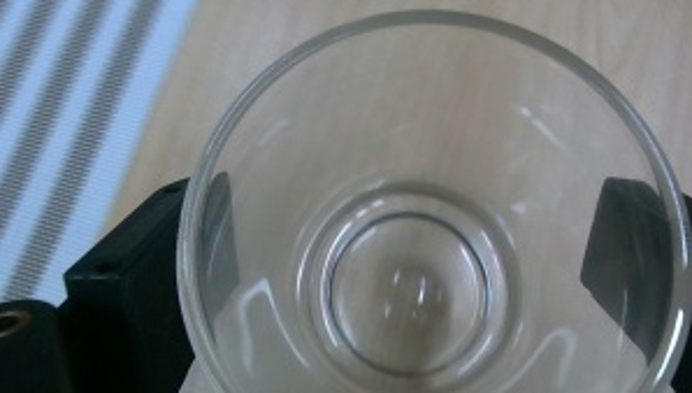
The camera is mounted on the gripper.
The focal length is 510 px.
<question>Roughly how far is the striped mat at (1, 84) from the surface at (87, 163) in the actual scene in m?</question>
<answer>0.056m</answer>
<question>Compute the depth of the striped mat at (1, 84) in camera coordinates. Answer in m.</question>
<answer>0.215m</answer>
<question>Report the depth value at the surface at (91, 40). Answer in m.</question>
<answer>0.216m</answer>
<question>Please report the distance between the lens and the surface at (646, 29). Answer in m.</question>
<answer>0.193m</answer>
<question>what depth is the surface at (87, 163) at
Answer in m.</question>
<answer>0.202m</answer>
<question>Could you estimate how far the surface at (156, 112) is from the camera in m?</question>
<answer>0.205m</answer>
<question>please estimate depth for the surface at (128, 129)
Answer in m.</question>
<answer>0.204m</answer>
